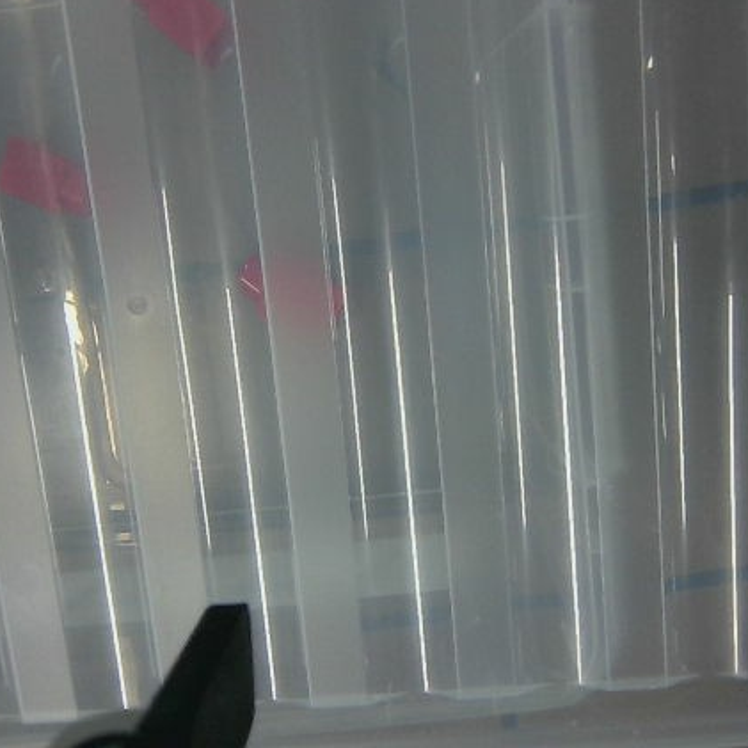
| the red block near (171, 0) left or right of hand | left |
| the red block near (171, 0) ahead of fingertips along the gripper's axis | 0.32 metres |
